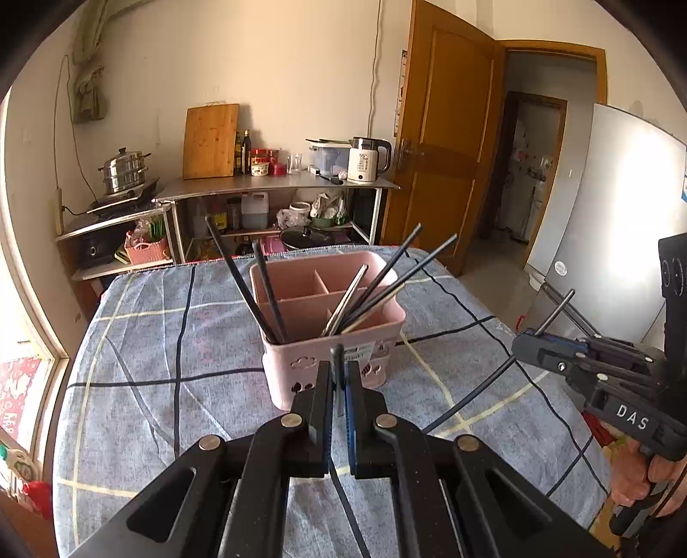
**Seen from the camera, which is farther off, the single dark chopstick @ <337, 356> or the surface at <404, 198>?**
The surface at <404, 198> lies farther out.

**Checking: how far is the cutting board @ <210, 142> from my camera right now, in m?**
1.143 m, roughly.

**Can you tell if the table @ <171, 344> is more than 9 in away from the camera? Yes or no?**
Yes.

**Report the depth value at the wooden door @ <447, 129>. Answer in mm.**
Approximately 1228 mm.

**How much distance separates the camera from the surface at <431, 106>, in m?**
The depth is 1.117 m.

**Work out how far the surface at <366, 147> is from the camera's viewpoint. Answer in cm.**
111.2 cm or so.

